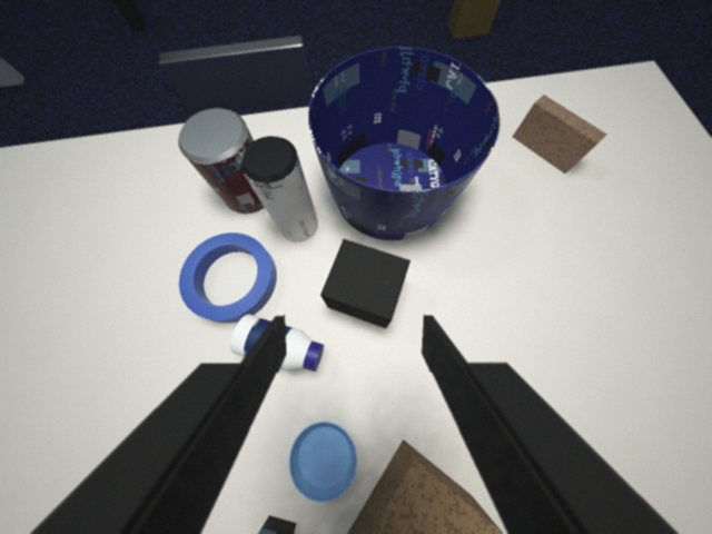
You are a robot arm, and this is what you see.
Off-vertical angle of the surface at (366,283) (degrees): 90
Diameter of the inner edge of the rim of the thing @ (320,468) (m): 0.065
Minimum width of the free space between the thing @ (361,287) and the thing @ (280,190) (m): 0.057
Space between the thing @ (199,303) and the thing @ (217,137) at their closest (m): 0.037
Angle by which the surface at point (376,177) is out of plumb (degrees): 90
